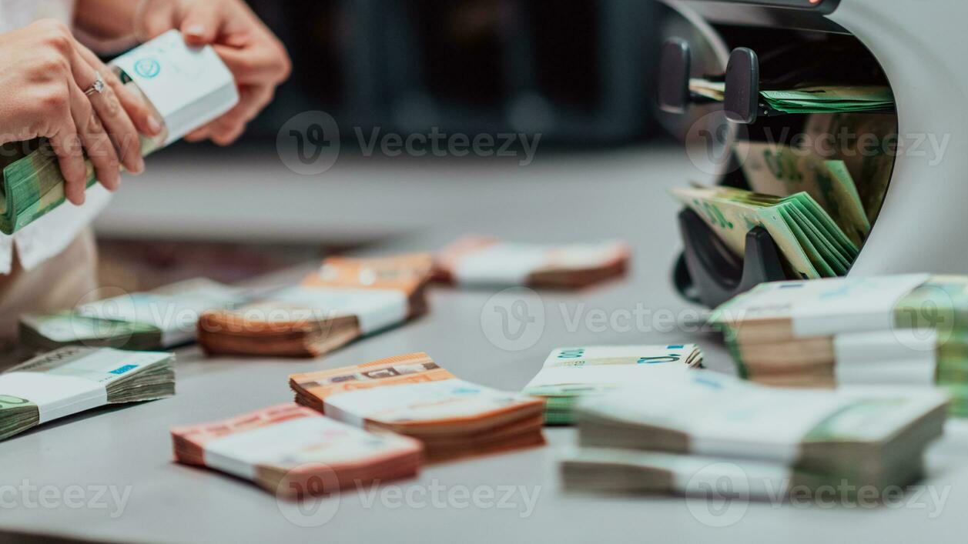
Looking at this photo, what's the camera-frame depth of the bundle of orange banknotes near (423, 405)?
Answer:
857 mm
